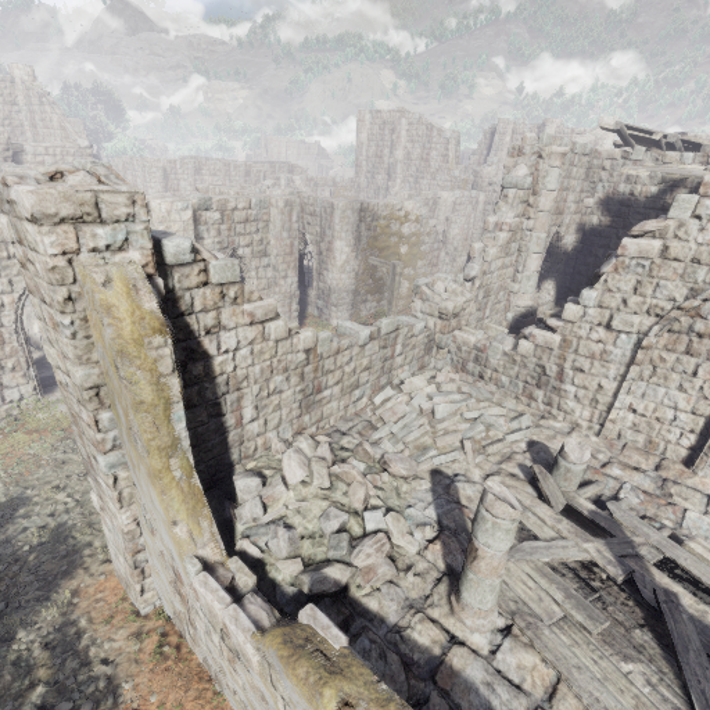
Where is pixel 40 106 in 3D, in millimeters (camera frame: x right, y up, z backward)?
(-22251, 17520, -32291)

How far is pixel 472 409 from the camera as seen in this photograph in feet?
36.3

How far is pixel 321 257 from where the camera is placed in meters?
22.9

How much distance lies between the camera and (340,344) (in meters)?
10.5

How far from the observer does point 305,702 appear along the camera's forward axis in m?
4.32

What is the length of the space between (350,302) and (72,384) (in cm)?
1799

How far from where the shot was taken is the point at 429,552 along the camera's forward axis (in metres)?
7.55

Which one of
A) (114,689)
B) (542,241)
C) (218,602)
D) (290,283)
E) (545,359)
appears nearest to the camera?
(218,602)

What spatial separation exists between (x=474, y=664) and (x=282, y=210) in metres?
17.1

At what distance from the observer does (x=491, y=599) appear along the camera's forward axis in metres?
6.11

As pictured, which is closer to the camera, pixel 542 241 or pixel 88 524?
pixel 88 524

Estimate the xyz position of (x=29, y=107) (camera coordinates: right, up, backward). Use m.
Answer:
(-24.15, 18.26, -33.83)

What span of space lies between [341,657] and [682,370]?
9644 millimetres

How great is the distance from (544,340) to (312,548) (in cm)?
801

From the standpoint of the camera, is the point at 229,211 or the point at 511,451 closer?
the point at 511,451

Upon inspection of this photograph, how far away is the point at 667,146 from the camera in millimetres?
18831

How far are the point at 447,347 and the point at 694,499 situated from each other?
7.03 m

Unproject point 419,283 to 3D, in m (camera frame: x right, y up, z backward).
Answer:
(1.92, 2.11, -13.50)

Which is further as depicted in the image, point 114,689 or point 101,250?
point 114,689

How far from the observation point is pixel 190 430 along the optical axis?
7812mm

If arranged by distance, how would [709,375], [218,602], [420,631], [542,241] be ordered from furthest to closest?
[542,241] → [709,375] → [420,631] → [218,602]

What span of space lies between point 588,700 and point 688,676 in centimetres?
141

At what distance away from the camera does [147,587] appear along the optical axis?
25.4 ft
